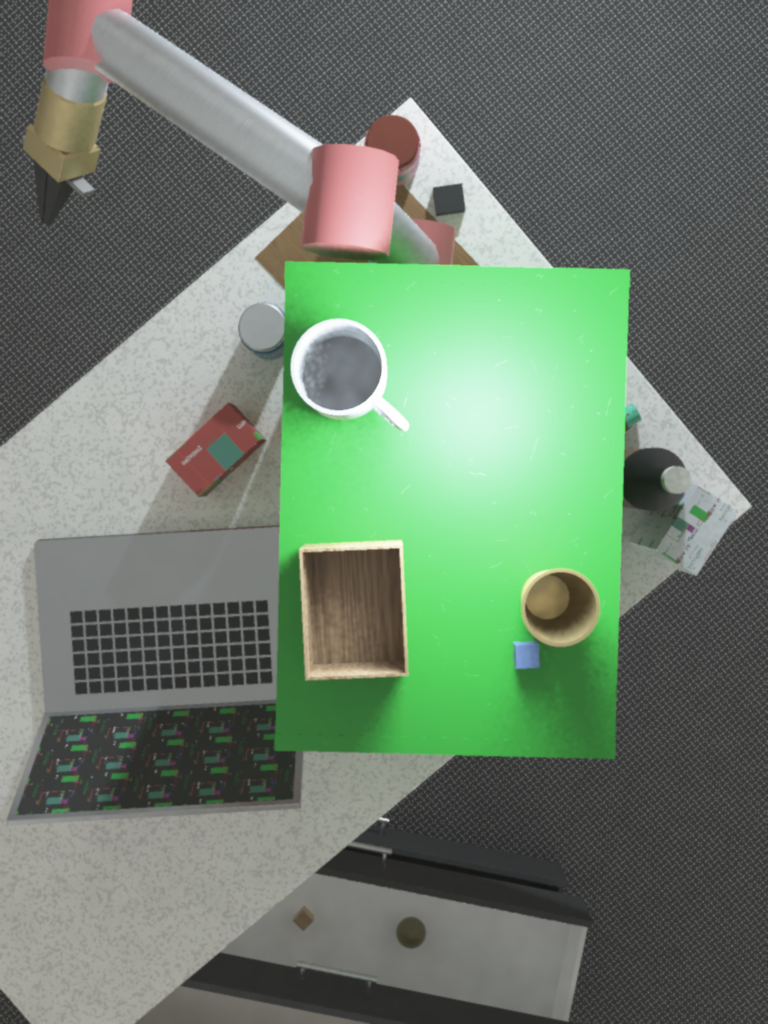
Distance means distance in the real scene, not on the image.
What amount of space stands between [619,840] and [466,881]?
452 millimetres

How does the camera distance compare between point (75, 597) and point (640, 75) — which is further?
point (640, 75)

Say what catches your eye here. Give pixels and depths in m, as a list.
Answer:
- bin [353, 610]: 1.164 m

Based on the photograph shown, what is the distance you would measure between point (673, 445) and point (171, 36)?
4.574 feet

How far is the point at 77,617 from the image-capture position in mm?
1698

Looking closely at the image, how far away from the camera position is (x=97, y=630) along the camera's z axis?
1698 millimetres

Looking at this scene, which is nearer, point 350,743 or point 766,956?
point 350,743

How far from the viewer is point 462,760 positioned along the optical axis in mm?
2526

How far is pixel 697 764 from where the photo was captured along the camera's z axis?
2.526m

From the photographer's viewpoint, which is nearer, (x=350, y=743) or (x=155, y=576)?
(x=350, y=743)

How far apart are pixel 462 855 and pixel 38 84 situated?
1700 millimetres

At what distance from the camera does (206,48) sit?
2.483 metres

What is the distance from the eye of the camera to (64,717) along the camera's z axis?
1690 millimetres

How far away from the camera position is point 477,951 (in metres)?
2.261

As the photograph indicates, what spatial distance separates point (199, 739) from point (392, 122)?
32.07 inches

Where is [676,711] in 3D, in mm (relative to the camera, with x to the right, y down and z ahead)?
(578, 394, 2523)

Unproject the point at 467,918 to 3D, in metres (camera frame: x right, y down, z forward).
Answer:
(0.148, 0.719, 2.259)

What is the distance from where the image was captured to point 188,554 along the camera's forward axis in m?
1.696
